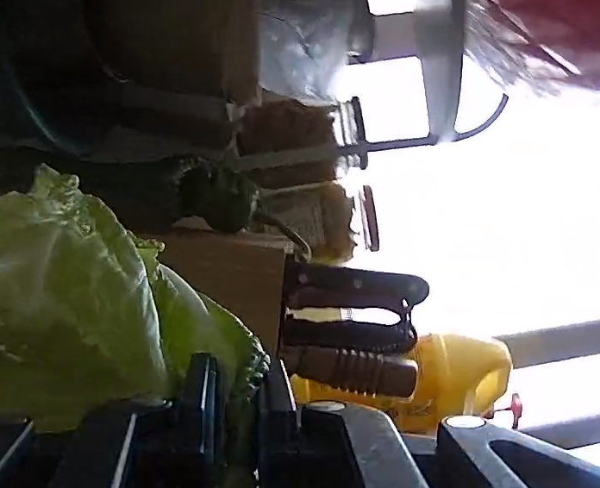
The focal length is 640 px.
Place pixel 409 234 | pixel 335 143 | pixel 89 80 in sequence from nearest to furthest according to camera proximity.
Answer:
pixel 89 80, pixel 335 143, pixel 409 234

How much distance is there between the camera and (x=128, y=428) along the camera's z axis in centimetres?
8.8

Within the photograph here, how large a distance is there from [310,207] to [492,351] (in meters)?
0.229

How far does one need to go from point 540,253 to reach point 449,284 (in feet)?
0.373

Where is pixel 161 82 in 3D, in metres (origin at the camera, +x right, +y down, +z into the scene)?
(-0.087, -0.103, 0.395)

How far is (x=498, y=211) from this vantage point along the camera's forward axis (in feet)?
2.317

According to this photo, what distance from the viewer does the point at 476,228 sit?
2.338 ft

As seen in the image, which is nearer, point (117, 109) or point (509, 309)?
point (117, 109)

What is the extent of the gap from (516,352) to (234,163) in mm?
424

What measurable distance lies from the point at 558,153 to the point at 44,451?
27.42 inches

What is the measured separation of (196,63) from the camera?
36.9cm

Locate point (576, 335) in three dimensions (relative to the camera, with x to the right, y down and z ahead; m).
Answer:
(0.331, 0.110, 0.715)

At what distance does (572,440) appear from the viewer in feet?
2.382

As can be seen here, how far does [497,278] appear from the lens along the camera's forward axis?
724 mm

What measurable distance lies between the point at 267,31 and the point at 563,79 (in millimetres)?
174

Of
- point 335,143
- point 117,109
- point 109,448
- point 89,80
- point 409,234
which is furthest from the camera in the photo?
point 409,234

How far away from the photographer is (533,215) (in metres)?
0.705

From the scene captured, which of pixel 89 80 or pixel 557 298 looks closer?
pixel 89 80

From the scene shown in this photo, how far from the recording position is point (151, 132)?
460 mm

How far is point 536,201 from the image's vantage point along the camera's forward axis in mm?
700

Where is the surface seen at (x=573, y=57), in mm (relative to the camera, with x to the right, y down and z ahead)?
(141, -92, 297)

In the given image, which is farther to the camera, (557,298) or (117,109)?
(557,298)

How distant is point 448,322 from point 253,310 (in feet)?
1.126
